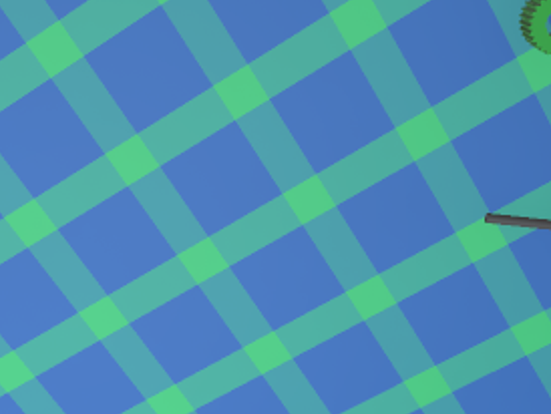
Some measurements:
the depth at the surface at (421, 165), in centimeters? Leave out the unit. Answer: 40.3
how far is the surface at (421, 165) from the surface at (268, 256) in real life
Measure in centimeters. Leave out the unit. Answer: 8.3
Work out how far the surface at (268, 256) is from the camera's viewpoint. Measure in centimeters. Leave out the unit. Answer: 41.7
